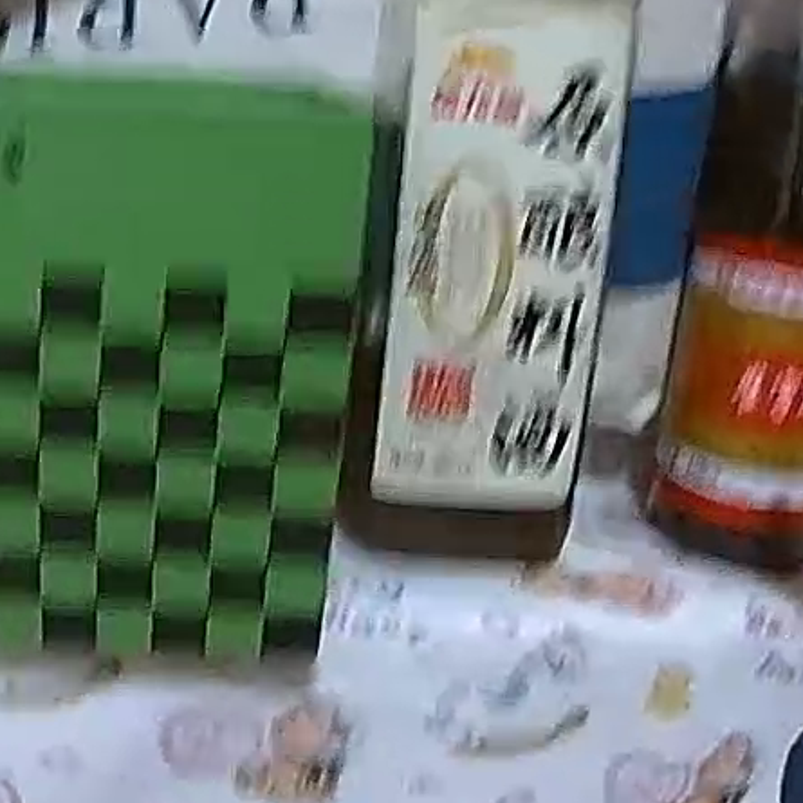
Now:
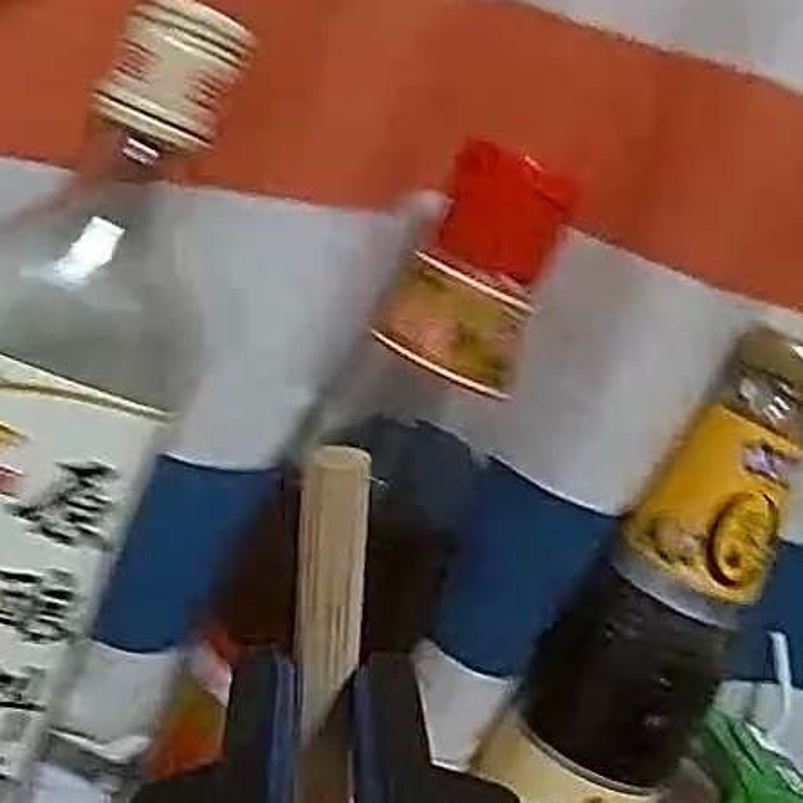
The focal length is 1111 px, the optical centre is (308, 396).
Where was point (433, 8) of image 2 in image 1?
out of view
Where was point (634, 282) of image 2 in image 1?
out of view
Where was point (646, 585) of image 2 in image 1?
out of view
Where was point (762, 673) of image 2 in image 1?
out of view
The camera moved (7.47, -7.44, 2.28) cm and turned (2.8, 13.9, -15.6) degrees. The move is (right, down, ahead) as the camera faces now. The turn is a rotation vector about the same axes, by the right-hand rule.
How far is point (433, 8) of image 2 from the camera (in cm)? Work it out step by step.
Match in image 1: out of view, so can't triangulate
Estimated depth ≈ 28.2 cm
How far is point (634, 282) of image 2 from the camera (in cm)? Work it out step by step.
Match in image 1: out of view, so can't triangulate
Estimated depth ≈ 32.2 cm
